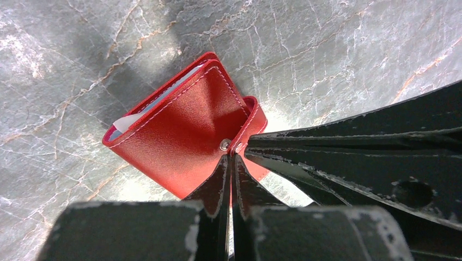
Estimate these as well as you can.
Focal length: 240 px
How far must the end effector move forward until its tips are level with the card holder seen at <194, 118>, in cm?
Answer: 0.8 centimetres
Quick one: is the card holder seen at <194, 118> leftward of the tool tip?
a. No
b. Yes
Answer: b.
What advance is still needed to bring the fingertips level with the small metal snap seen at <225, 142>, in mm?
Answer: 7 millimetres
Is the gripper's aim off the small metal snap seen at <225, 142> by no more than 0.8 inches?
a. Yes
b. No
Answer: a.
